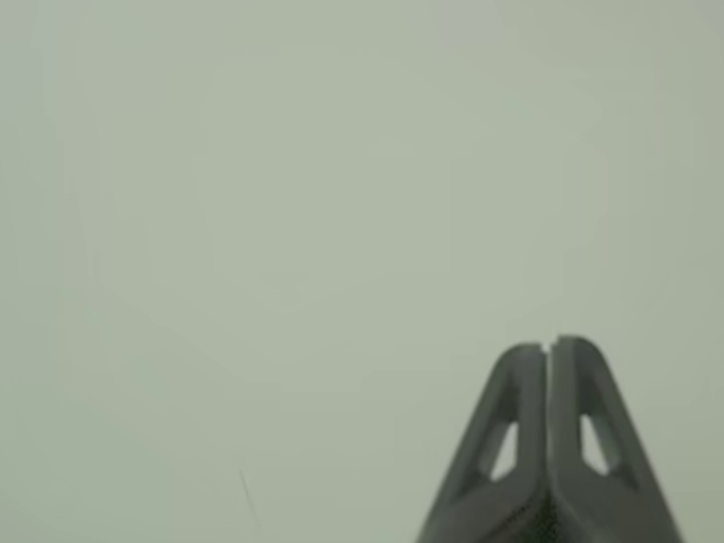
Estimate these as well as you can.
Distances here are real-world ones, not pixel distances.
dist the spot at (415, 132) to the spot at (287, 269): 17.7 cm
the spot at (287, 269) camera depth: 83.0 cm
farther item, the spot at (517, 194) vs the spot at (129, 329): the spot at (129, 329)
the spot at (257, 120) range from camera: 77.8 cm
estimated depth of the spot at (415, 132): 75.6 cm
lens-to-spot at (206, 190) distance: 81.3 cm
